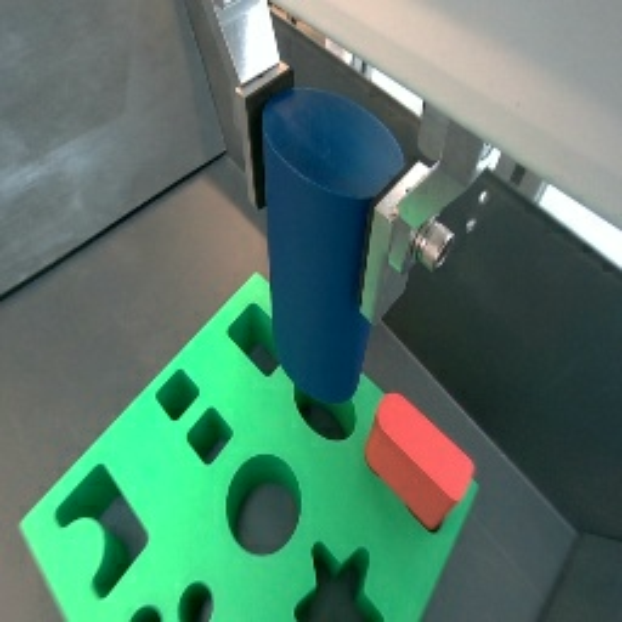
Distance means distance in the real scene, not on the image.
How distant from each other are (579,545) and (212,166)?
0.489m

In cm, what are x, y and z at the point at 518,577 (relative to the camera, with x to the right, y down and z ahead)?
(16.8, 15.7, 29.4)

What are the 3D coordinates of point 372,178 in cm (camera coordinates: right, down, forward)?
(2.3, -3.3, 12.8)

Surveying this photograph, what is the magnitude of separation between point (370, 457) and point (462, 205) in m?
0.166

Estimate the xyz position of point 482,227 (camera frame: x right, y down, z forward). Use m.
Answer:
(0.140, -0.049, 0.296)

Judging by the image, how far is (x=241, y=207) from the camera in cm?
46.9

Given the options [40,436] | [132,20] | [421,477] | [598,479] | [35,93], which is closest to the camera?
[421,477]

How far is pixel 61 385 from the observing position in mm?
359

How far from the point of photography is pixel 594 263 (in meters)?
0.247

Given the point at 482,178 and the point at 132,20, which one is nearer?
the point at 482,178

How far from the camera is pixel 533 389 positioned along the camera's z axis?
303 mm

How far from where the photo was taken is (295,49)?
38.1 cm

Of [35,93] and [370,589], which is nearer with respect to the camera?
[370,589]

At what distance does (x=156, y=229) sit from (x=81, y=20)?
7.75 inches

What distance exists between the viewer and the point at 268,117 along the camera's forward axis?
0.137 m

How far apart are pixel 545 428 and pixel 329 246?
0.268m

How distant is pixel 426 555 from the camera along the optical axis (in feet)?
0.837

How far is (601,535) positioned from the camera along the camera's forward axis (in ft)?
0.970

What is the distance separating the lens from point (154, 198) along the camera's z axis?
1.553 ft

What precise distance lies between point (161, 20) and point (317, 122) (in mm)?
441

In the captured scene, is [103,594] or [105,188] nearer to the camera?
[103,594]

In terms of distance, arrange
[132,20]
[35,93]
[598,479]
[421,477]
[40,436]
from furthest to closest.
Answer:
1. [132,20]
2. [35,93]
3. [40,436]
4. [598,479]
5. [421,477]

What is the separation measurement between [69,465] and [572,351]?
0.409 metres
